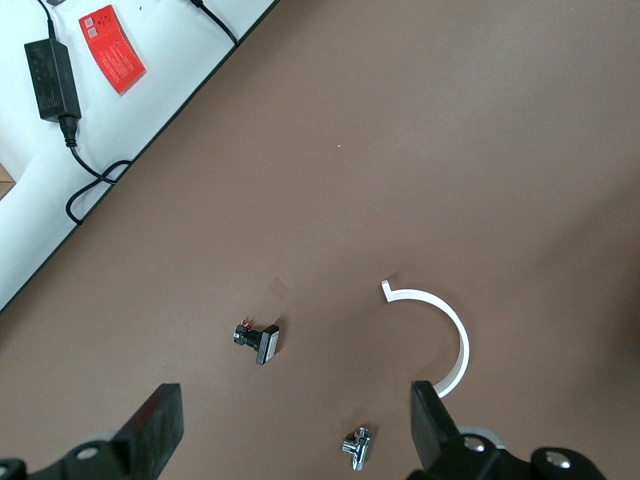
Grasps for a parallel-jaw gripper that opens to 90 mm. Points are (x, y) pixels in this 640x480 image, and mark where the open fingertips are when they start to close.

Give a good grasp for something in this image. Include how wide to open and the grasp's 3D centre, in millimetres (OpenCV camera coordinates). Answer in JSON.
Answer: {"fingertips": [[443, 321], [463, 311]], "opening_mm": 30, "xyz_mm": [177, 98, 524]}

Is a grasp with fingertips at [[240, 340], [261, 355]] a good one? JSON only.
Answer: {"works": false, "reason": "too_narrow"}

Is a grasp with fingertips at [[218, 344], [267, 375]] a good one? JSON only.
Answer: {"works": false, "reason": "misses"}

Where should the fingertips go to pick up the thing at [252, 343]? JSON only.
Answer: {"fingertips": [[227, 340], [286, 342]]}

